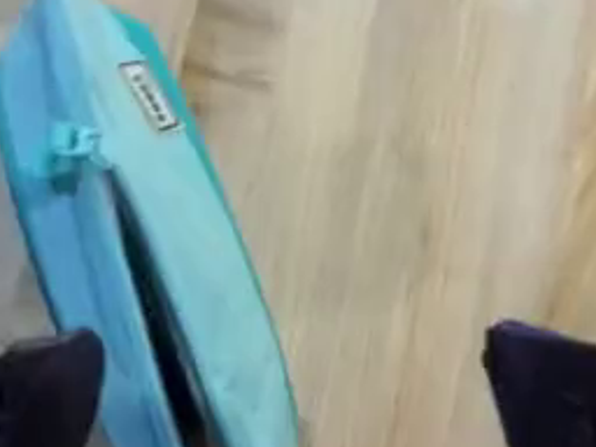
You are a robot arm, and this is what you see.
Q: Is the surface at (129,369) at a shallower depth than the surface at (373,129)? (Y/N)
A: Y
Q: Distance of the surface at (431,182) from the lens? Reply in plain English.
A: I'd estimate 45.6 cm.
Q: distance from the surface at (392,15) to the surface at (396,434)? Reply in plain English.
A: ~22.0 cm
